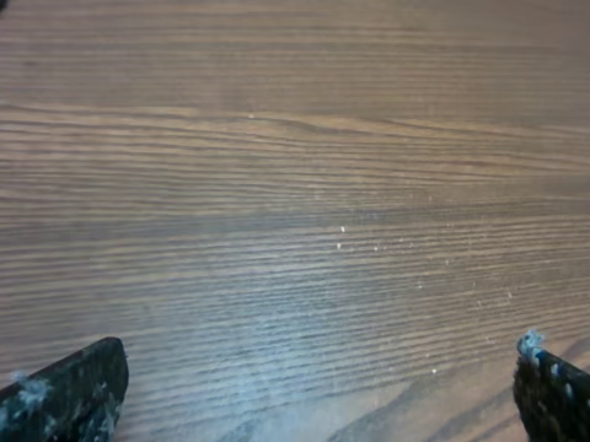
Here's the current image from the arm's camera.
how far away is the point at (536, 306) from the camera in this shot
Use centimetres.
20.8 cm
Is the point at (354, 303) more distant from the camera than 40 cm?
No
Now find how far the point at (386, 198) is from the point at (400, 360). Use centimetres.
9.2 cm
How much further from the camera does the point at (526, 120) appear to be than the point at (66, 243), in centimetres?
13.7 cm
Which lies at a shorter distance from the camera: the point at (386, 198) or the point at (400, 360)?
The point at (400, 360)
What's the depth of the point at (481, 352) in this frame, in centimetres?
18.5 cm
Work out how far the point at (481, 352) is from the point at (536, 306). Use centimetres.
5.1 cm
